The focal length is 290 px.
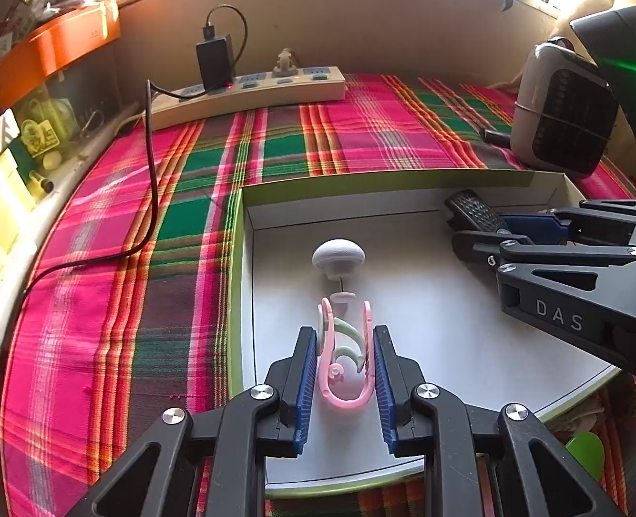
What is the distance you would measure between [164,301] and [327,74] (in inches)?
12.24

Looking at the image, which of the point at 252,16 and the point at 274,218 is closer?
the point at 274,218

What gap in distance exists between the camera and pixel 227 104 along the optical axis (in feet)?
0.973

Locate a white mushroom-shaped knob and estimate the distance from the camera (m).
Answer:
(338, 256), 0.139 m

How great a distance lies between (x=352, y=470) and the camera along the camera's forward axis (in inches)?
3.84

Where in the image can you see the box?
(247, 241)

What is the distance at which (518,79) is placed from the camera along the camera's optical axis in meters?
0.380

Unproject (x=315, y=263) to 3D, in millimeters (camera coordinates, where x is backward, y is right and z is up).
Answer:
(-144, -1, -3)

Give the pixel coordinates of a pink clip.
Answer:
(346,394)

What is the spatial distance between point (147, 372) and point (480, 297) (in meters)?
0.185

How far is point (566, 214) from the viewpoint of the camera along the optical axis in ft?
0.406

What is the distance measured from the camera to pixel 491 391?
112 mm

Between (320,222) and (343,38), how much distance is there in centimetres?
38.6

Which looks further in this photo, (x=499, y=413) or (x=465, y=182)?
(x=465, y=182)

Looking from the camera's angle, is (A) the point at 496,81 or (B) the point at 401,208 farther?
(A) the point at 496,81

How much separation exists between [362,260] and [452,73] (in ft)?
1.567

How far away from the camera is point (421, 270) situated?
0.515ft

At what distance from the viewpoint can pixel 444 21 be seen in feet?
1.110

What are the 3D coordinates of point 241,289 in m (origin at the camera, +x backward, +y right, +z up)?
(-0.130, -0.035, -0.014)

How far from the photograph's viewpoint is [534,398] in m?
0.106
